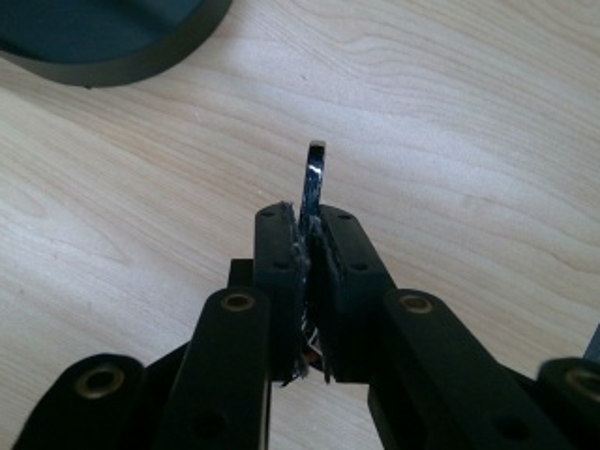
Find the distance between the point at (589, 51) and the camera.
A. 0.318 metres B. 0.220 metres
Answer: B
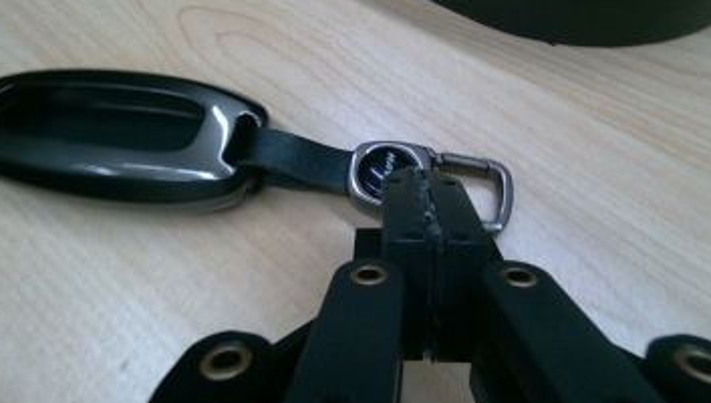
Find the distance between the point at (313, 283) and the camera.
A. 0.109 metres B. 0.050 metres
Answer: A
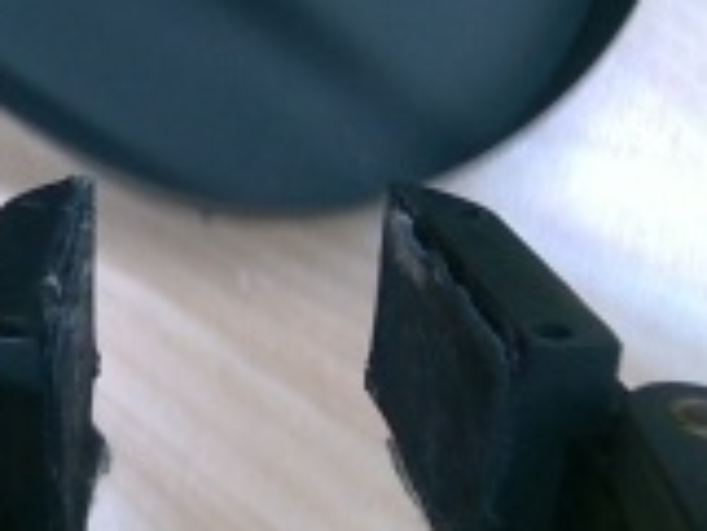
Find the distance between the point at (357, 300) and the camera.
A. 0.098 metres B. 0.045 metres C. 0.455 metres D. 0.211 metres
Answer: D
